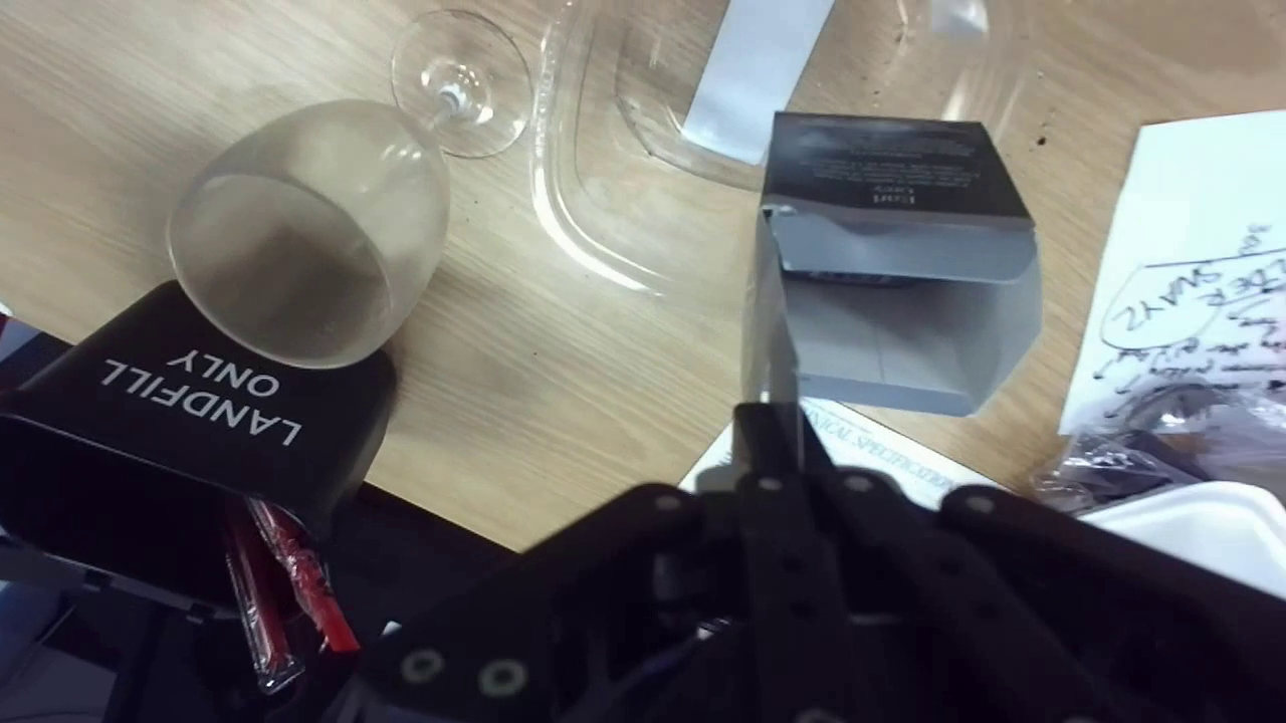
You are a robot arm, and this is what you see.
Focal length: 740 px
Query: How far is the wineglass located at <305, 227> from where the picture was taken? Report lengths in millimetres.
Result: It's 276 millimetres away.
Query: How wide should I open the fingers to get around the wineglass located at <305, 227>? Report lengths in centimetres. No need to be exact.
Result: Looks like 7 centimetres.
